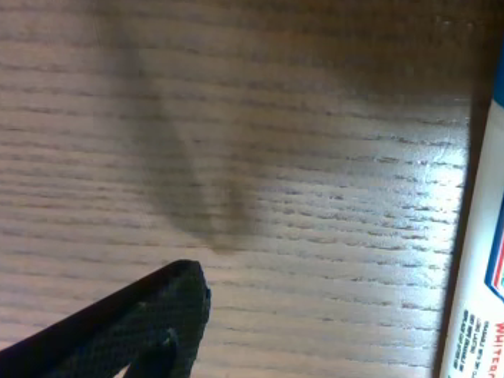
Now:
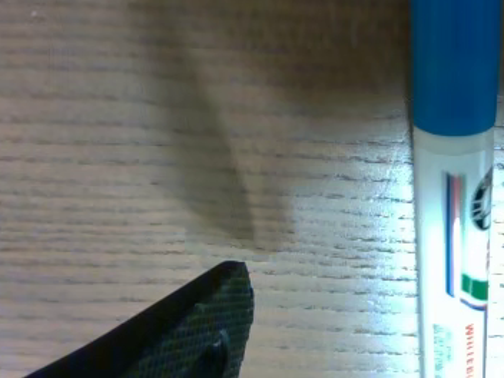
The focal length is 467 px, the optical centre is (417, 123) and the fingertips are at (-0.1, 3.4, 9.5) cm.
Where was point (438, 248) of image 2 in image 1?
[487, 238]
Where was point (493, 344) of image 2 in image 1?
out of view
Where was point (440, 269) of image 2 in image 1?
[484, 261]
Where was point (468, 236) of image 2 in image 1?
out of view
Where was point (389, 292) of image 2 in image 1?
[417, 285]
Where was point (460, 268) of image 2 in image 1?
out of view
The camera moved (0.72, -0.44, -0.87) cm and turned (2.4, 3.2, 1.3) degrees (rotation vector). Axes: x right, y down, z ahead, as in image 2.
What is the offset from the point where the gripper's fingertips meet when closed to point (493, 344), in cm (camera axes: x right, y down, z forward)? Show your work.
In image 1: out of view, so can't triangulate
Estimated depth ≈ 12.0 cm
Right of the camera = (x − centre x) × depth / focal length = (493 − 417) × 12.0 / 467 = 2.0 cm
Down from the camera = (y − centre y) × depth / focal length = (344 − 123) × 12.0 / 467 = 5.7 cm
Offset = (right, down, depth) − fingertips = (2.0, 5.7, 12.0) − (-0.1, 3.4, 9.5) = (2.1, 2.3, 2.5) cm
Would the fingertips close on that exact spot? no
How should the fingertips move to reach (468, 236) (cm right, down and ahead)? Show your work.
In image 1: out of view, so can't triangulate
Estimated depth ≈ 9.1 cm
Right of the camera = (x − centre x) × depth / focal length = (468 − 417) × 9.1 / 467 = 1.0 cm
Down from the camera = (y − centre y) × depth / focal length = (236 − 123) × 9.1 / 467 = 2.2 cm
Offset = (right, down, depth) − fingertips = (1.0, 2.2, 9.1) − (-0.1, 3.4, 9.5) = (1.1, -1.2, -0.4) cm
Would the fingertips close on that exact spot? maybe
